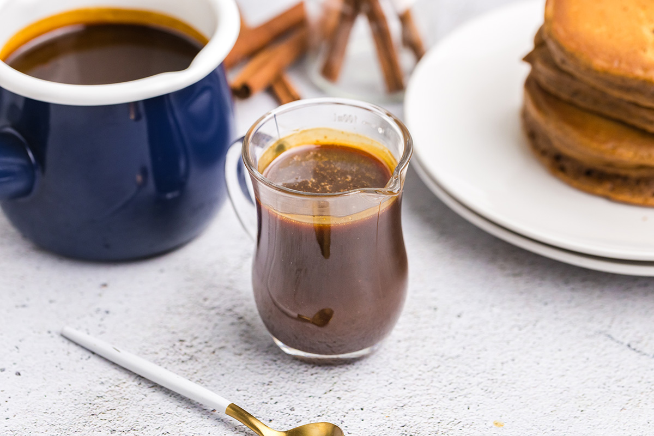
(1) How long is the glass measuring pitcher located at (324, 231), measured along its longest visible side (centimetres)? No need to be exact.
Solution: approx. 9 cm
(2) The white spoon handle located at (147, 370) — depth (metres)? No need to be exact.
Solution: approx. 0.40 m
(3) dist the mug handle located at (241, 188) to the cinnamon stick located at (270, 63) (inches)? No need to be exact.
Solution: approx. 6 in
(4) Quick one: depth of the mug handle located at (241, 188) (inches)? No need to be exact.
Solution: approx. 16 in
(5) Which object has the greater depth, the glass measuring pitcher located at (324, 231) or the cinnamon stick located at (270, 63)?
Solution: the cinnamon stick
